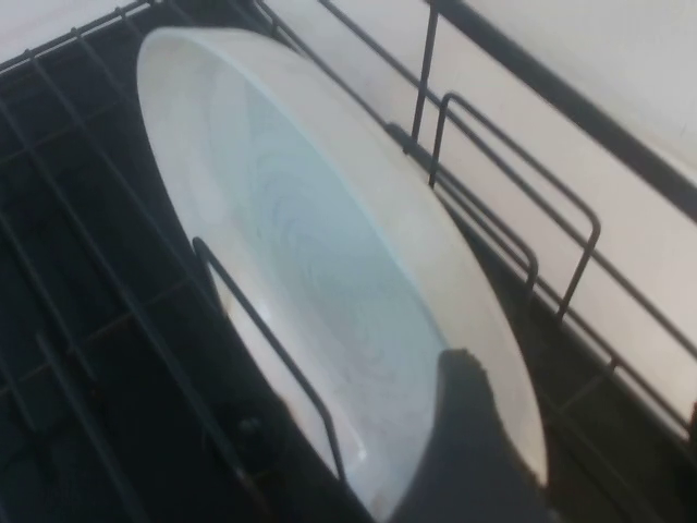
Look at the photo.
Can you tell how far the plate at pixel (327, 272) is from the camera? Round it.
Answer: 23 cm.
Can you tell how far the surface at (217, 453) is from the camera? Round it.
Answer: 29 cm.
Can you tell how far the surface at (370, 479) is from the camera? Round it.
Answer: 25 cm.
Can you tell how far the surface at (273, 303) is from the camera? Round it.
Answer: 27 cm.
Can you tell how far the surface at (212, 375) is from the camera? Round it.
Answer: 31 cm.
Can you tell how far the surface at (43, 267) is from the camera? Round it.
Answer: 35 cm.
